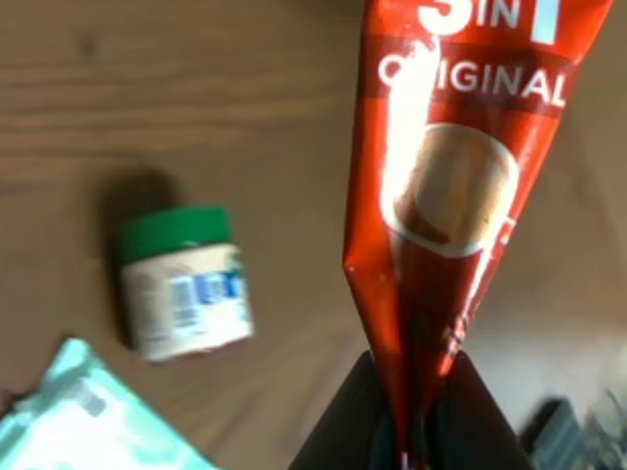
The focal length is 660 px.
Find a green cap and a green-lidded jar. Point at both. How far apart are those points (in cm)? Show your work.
Green cap: at (161, 232), depth ≈ 37.9 cm
Green-lidded jar: at (184, 273), depth ≈ 37.5 cm
Offset across the image ≈ 2.7 cm
Depth offset = 37.9 - 37.5 = 0.4 cm
Straight-line distance = √(offset across the image² + depth offset²) = √(2.7² + 0.4²) = 2.7 cm
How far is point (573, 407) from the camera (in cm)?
76.6
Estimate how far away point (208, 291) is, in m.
0.38
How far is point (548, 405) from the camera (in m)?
0.76
